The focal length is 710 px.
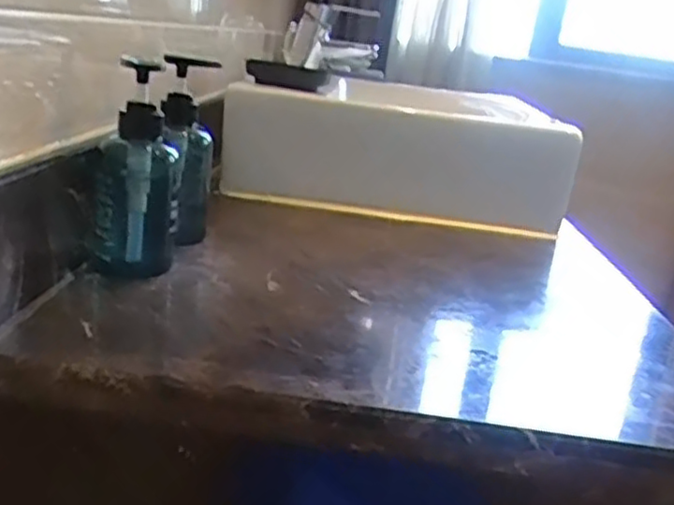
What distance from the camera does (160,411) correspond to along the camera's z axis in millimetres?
428

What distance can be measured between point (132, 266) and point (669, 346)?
447 mm

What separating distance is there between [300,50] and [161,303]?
627 millimetres

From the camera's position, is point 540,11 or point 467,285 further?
point 540,11

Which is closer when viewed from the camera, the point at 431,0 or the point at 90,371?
the point at 90,371

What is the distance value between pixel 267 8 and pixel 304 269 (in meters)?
1.097

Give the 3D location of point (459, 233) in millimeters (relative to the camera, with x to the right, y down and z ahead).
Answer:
(144, -23, 840)

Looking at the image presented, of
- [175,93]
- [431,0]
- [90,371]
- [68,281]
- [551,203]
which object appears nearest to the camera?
[90,371]

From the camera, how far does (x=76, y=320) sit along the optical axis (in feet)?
1.600

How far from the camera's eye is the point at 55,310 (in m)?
0.495

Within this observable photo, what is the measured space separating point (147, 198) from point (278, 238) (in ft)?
0.602

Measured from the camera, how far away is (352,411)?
42.2 cm

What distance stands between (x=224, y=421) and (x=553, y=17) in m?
2.010

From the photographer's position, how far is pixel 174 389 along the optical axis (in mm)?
426

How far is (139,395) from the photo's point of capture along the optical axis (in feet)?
1.400

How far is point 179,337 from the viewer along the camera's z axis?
475 millimetres

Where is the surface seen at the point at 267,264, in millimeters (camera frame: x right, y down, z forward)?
(-64, 11, 654)

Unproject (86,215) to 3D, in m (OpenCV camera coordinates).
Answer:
(-0.202, -0.030, 0.573)

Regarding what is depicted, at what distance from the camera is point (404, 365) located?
19.17 inches

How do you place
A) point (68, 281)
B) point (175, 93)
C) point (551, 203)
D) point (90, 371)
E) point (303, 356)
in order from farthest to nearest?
point (551, 203), point (175, 93), point (68, 281), point (303, 356), point (90, 371)

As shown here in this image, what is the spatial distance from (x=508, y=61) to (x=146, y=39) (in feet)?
4.672

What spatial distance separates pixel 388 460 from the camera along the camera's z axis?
429mm

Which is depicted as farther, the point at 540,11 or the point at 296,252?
the point at 540,11
